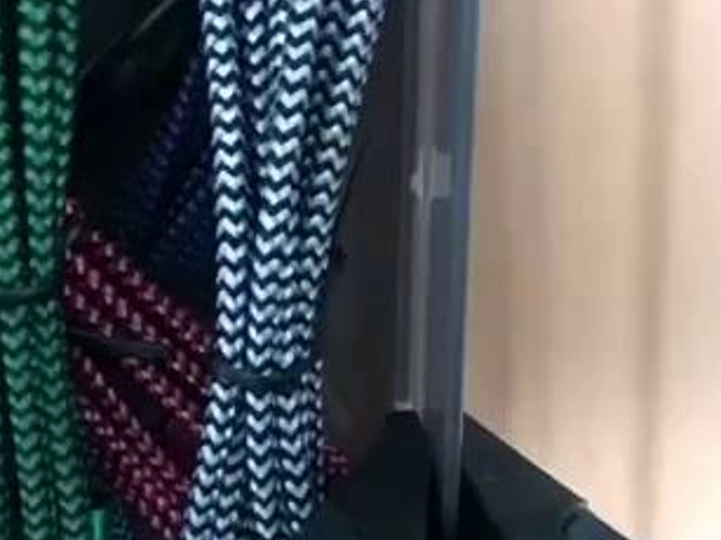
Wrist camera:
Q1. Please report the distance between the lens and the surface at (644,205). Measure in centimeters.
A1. Roughly 12.3cm from the viewpoint.

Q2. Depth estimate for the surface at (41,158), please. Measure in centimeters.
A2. Close to 9.4cm.

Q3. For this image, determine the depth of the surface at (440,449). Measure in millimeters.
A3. That's 90mm.

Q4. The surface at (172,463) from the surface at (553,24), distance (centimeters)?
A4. I'd say 8.6cm.

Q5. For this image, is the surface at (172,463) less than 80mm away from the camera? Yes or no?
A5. No

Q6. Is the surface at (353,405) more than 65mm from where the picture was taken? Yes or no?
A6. Yes

